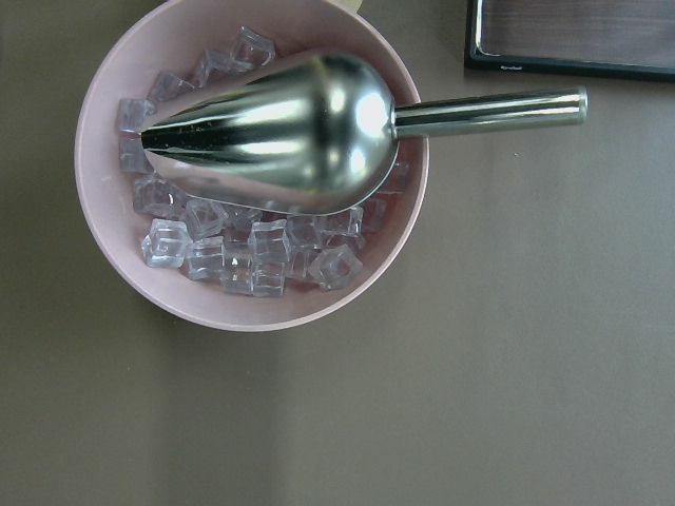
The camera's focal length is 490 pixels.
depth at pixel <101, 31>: 37.8 centimeters
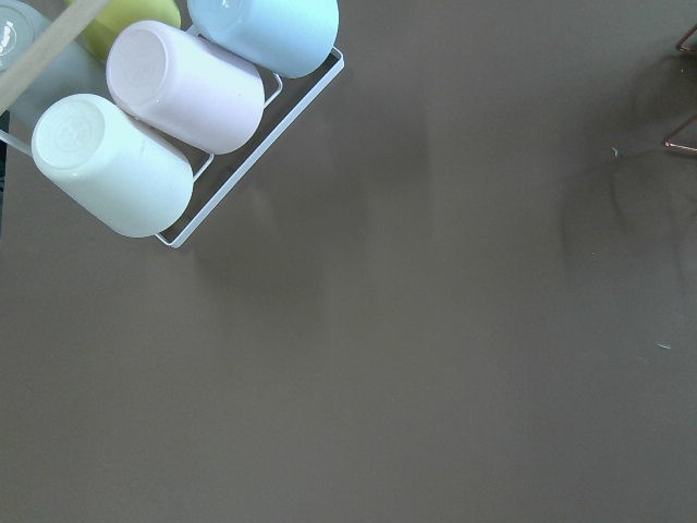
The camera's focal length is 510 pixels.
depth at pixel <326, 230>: 44.2 centimeters
